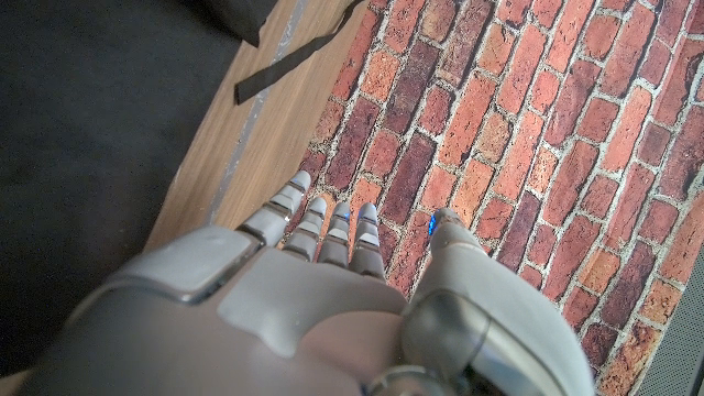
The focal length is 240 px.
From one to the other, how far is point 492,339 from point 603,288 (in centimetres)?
74.1

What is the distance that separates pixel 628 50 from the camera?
1.745 feet

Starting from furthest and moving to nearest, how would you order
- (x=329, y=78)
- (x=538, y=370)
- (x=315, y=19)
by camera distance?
(x=329, y=78), (x=315, y=19), (x=538, y=370)

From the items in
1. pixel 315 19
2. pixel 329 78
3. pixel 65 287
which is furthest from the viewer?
pixel 329 78

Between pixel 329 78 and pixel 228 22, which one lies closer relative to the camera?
pixel 228 22

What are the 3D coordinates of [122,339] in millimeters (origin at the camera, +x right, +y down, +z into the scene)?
(-45, 24, 47)

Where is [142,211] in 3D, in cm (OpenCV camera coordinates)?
(-10.6, 0.2, 12.1)

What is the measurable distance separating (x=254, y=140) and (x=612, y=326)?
808mm

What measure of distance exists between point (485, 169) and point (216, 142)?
0.514m

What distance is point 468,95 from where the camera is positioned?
519mm

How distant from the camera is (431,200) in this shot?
1.733 ft

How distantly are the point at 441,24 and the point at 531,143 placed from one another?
30.4 cm

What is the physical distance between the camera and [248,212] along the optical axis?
321mm

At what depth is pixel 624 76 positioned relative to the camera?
53.3 centimetres

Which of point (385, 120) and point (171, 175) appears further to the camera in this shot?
point (385, 120)

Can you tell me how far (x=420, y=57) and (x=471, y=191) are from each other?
284 millimetres

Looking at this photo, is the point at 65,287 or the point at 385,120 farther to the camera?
the point at 385,120

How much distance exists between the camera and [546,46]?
0.527 metres

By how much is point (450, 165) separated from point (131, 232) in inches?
20.53

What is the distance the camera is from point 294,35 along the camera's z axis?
0.816 feet

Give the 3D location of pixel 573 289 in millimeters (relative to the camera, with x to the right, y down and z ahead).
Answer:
(496, 176, 559)

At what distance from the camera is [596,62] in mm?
535

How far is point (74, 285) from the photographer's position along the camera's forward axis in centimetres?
10.1
